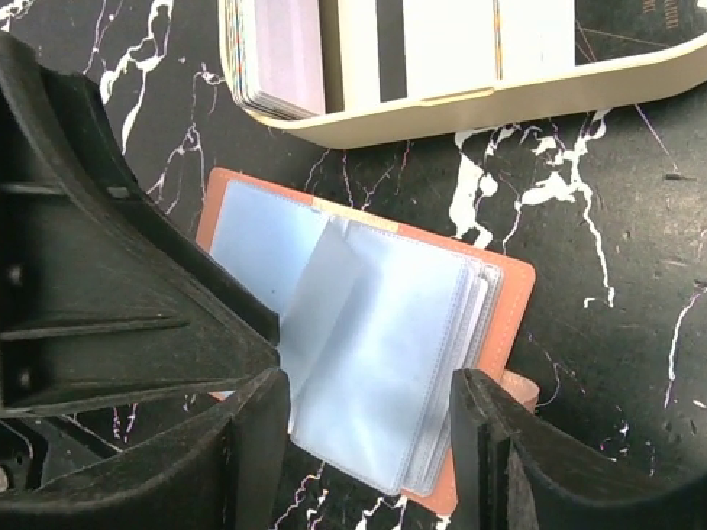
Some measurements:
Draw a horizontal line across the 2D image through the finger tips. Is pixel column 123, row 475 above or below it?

below

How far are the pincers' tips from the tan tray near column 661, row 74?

12.2 cm

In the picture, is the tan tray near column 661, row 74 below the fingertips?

no

